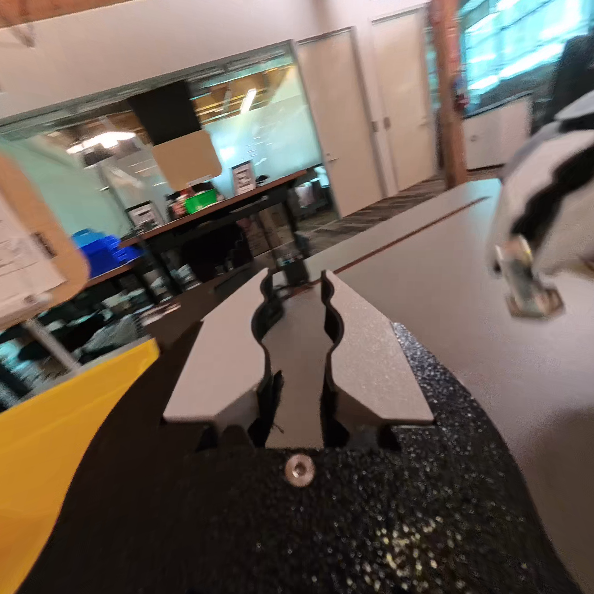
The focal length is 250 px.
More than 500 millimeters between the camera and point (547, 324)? No
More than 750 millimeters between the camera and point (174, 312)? No
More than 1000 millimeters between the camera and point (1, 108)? Yes
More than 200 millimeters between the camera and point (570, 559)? No
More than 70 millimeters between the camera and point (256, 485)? No
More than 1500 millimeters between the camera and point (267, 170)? Yes
